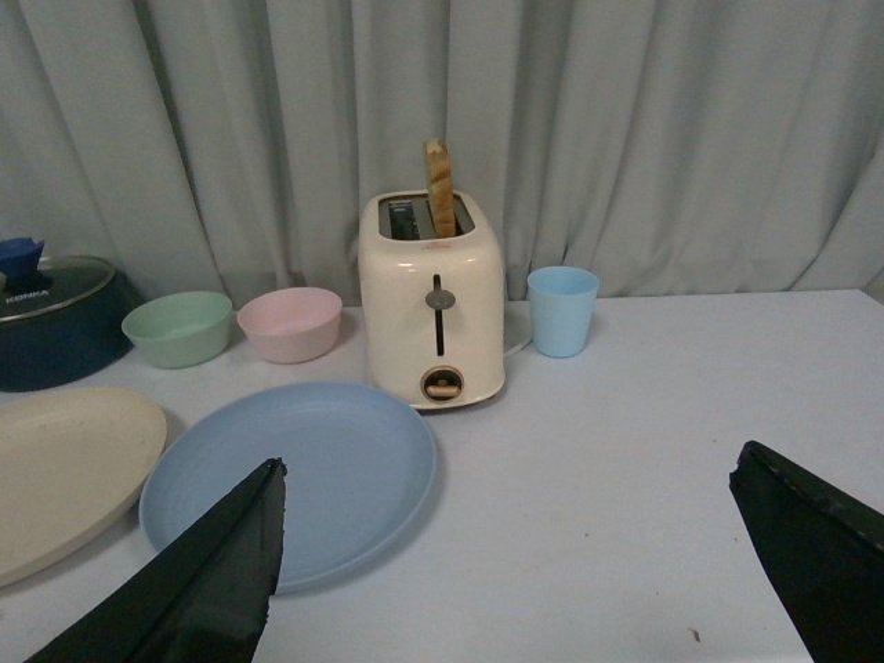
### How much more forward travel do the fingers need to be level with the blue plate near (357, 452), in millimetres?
I'd say 296 mm.

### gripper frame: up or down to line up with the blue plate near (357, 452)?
Move down.

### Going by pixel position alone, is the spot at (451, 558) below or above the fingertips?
The spot at (451, 558) appears below the fingertips in the image.

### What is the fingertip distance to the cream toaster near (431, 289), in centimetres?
That's about 37.0 cm.

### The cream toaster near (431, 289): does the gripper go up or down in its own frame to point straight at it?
It's down.

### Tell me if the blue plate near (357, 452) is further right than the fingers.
nope

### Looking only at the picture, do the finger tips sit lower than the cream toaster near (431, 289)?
Yep.

